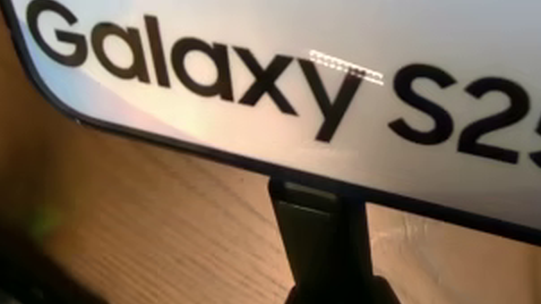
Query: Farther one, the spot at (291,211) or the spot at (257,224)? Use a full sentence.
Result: Comparing the spot at (257,224) and the spot at (291,211), the more distant object is the spot at (257,224).
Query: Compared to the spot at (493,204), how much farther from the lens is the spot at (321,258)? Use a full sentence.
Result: The difference in camera distance, the spot at (321,258) minus the spot at (493,204), is 2.4cm.
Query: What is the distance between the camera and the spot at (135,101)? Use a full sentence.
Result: The spot at (135,101) sits 6.9cm from the camera.
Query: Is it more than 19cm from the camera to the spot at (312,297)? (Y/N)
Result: N
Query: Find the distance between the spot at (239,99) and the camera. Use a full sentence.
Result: The spot at (239,99) lies at roughly 6.3cm from the camera.
